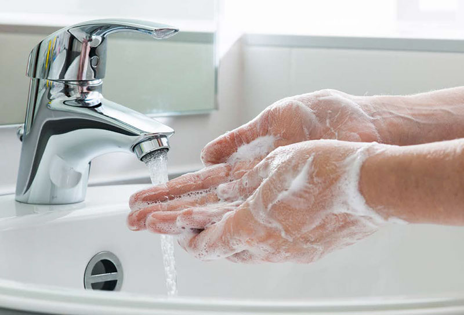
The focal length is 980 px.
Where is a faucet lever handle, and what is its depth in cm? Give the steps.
Position in the image: (84, 49)
Edge pixels: (27, 68), (176, 28)
Size in the image = sqrt((176 - 27)^2 + (68 - 28)^2) = 154 px
Physical size: about 10.7 cm
Distance from the camera = focal length * physical size / size in the image = 980 * 10.7 / 154 = 68.1 cm
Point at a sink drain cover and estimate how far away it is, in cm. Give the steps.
Position in the image: (103, 272)
Edge pixels: (89, 289), (117, 257)
Size in the image = sqrt((117 - 89)^2 + (289 - 257)^2) = 43 px
Physical size: about 3.1 cm
Distance from the camera = focal length * physical size / size in the image = 980 * 3.1 / 43 = 70.7 cm
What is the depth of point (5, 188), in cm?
79.3
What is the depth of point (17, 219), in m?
0.696
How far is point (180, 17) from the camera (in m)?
0.901
